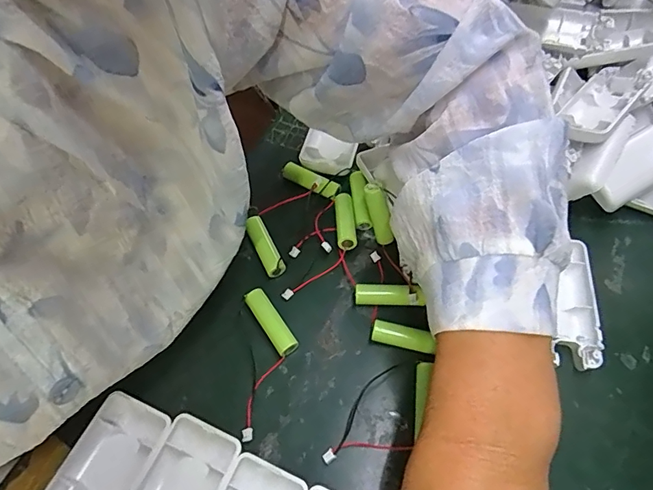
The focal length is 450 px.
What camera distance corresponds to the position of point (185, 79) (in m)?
0.215

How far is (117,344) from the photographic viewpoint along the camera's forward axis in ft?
0.807

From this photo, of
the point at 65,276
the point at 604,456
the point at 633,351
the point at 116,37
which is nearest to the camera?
the point at 116,37

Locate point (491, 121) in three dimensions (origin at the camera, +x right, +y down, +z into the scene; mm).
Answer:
(84, -63, 223)

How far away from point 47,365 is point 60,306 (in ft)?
0.090

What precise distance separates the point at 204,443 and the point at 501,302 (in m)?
0.197

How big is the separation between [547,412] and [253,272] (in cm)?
21.6

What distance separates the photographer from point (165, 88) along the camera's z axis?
0.709 feet

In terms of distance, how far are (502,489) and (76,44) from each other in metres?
0.255

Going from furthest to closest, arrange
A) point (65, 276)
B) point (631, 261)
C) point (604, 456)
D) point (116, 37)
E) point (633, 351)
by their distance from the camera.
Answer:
point (631, 261)
point (633, 351)
point (604, 456)
point (65, 276)
point (116, 37)

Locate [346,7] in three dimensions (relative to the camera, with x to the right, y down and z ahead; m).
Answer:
(0.009, -0.108, 0.201)

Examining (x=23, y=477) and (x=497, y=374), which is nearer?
(x=497, y=374)

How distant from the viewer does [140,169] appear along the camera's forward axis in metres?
0.236

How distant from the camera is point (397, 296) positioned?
31.3 centimetres

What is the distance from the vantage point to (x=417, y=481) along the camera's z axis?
19.9 cm

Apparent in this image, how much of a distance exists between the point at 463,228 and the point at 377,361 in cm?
12.9

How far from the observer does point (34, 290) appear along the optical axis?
0.206 meters

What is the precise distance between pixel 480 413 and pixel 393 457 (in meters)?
0.102

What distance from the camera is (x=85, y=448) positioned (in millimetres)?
276

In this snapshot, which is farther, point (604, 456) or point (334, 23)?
point (604, 456)

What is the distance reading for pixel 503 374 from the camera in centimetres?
19.8

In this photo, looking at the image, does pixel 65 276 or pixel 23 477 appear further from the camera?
pixel 23 477

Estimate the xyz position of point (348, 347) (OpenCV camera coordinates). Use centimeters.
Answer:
(1.6, 7.0, 31.2)
